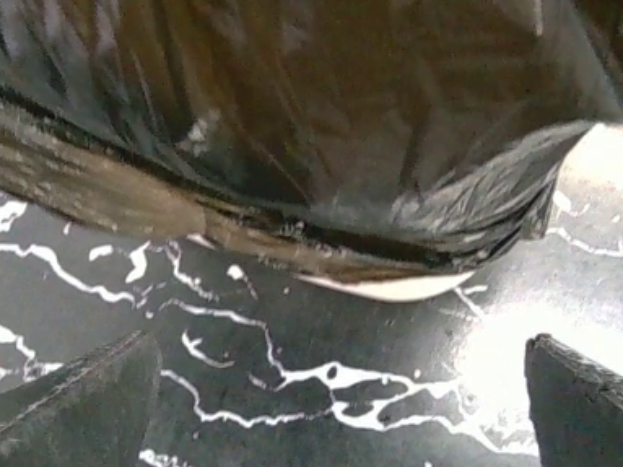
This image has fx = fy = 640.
<question>Is the gap between the camera and the spot at column 60, row 430 smaller than 2 in?</question>
<answer>No</answer>
<question>Distance, the spot at column 527, row 313 to the spot at column 200, row 322?</question>
<answer>5.9 in</answer>
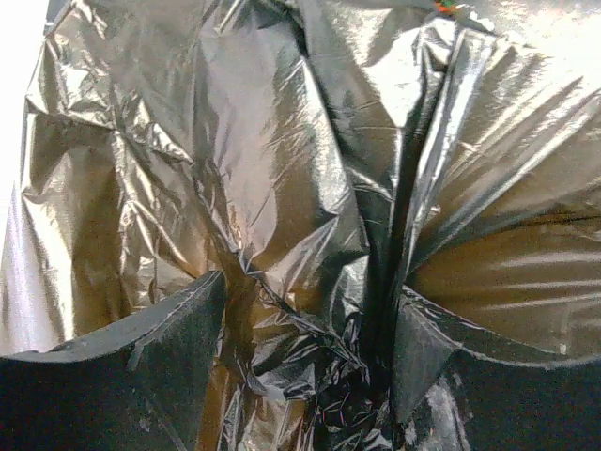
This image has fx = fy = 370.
<question>Is the gap between the camera and the spot at column 6, row 125 smaller than 7 in?</question>
<answer>No</answer>
